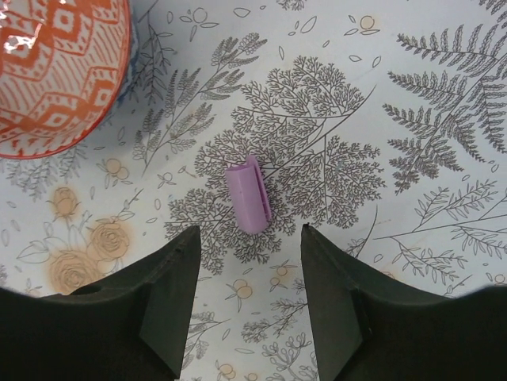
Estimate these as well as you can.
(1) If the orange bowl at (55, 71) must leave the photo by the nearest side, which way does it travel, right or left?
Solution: Left
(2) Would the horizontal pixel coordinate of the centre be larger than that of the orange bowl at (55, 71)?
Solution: Yes
